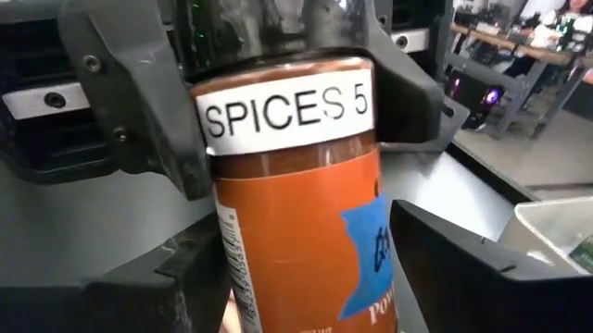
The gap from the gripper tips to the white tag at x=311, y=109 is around 6 cm.
